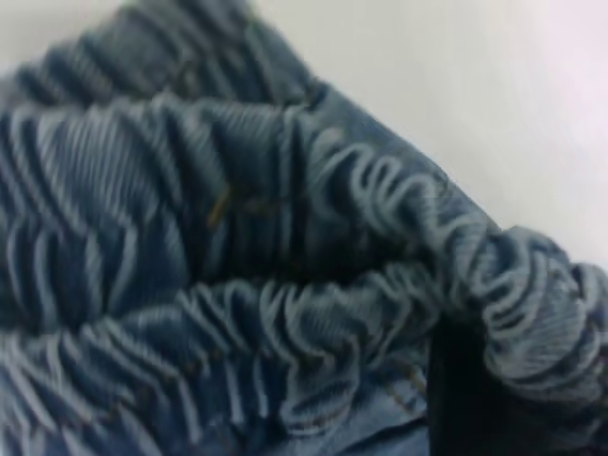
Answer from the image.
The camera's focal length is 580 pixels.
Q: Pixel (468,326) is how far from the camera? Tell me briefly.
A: 12.1cm or so.
